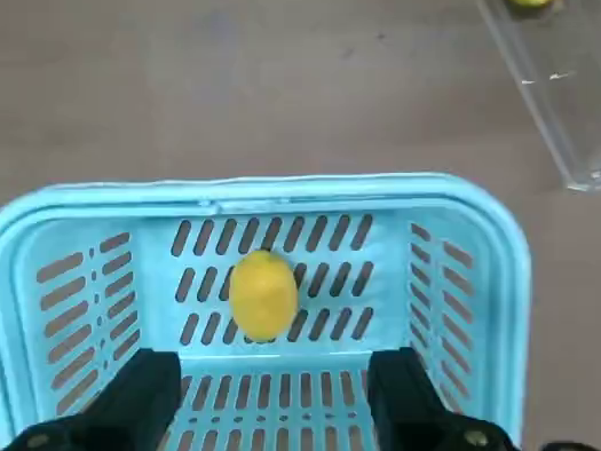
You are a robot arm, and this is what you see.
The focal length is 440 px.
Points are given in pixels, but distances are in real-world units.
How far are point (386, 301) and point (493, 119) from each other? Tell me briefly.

20.1 centimetres

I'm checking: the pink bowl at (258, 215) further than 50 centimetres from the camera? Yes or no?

I'd need a view that shows the pink bowl, and this one doesn't.

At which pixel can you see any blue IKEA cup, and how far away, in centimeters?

This photo doesn't show any blue IKEA cup.

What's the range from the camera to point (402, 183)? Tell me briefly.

The depth is 24.3 centimetres.

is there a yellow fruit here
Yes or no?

yes

